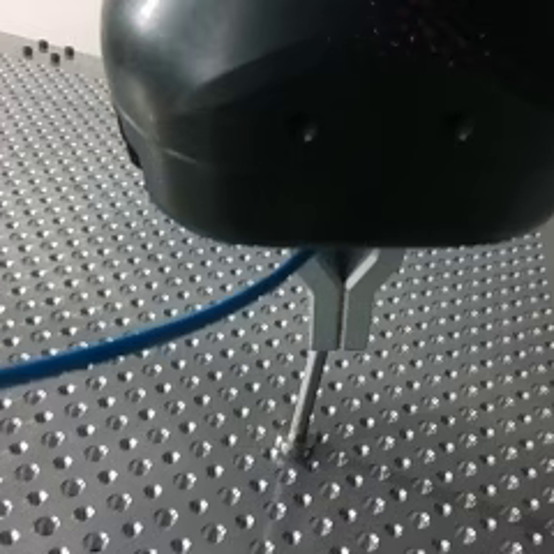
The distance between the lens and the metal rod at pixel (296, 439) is 318 mm.
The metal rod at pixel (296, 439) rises 57 mm from the table.
